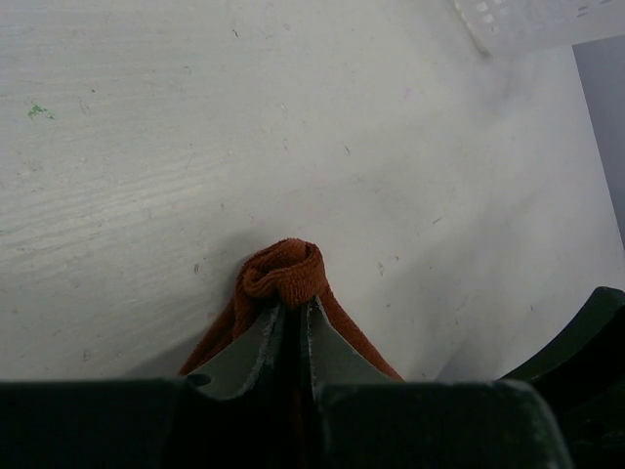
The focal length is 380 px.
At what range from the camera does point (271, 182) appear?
0.167 m

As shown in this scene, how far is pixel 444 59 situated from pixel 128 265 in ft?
0.833

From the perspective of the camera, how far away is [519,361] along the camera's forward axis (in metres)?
0.289

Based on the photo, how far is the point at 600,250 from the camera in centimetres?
44.8

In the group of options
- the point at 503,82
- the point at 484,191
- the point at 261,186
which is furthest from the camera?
the point at 503,82

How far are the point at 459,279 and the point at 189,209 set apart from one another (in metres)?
0.182

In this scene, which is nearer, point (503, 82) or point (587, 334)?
point (587, 334)

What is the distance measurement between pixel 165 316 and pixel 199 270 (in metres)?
0.020

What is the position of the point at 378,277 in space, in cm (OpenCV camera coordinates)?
(3.1, 2.1, 20.2)

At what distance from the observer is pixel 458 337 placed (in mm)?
241

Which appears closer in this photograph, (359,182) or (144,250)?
(144,250)

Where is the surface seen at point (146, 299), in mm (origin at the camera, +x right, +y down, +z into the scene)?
(-59, 21, 129)

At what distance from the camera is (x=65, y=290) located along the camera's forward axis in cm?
11.5

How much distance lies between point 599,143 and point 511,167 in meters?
0.324

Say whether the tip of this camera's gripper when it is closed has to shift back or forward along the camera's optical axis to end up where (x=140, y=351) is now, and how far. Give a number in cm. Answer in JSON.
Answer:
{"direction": "back", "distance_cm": 2.3}

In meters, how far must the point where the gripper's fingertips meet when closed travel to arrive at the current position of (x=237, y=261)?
0.029

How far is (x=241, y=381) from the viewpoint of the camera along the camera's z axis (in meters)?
0.076

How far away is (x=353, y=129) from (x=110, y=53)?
116 millimetres

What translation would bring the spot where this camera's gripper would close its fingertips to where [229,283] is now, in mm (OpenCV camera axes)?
(-27, -6, 0)

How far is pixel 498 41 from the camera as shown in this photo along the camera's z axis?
0.291m

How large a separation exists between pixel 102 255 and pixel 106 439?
102 millimetres

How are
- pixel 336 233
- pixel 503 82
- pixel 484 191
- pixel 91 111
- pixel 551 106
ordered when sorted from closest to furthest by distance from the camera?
pixel 91 111 < pixel 336 233 < pixel 484 191 < pixel 503 82 < pixel 551 106

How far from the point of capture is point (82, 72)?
12.5 centimetres

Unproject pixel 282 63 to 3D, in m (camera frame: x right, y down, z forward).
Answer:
(-0.017, -0.082, 0.178)

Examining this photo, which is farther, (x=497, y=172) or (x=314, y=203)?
(x=497, y=172)

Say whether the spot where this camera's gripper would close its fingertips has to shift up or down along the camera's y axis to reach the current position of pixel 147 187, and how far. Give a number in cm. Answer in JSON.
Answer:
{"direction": "up", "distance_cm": 4.2}

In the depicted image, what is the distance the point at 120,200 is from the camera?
5.02 inches
